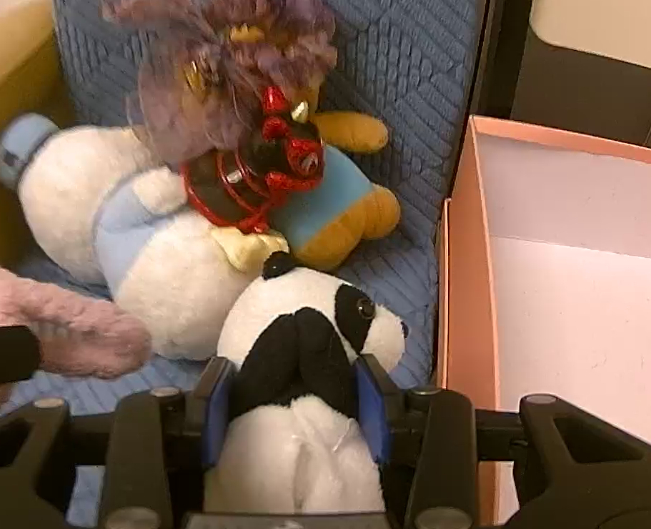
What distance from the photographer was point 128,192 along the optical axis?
308mm

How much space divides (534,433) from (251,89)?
0.283 meters

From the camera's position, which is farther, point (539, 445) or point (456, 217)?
point (456, 217)

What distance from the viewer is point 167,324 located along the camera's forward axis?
0.287m

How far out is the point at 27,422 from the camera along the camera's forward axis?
0.247ft

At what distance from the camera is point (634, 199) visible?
373 mm

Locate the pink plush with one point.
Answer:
(52, 321)

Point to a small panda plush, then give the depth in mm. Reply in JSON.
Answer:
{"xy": [317, 329], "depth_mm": 128}

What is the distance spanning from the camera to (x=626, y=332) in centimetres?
37.9

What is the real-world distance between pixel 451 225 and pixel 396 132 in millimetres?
83

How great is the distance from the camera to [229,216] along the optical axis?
1.041ft

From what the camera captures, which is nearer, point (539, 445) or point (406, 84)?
point (539, 445)

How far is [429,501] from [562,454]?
0.025m

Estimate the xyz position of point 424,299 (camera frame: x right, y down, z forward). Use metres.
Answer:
(0.079, 0.027, 0.414)

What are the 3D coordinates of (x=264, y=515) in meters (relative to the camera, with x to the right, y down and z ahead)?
(-0.007, 0.031, 0.061)

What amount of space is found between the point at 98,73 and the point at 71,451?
39.6 centimetres

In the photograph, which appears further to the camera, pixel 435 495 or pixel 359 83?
pixel 359 83

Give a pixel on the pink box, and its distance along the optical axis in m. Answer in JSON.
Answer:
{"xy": [638, 315], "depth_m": 0.389}

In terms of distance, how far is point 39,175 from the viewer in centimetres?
33.1

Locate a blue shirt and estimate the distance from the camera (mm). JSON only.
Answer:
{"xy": [331, 199], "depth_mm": 353}

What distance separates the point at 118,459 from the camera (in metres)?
0.070
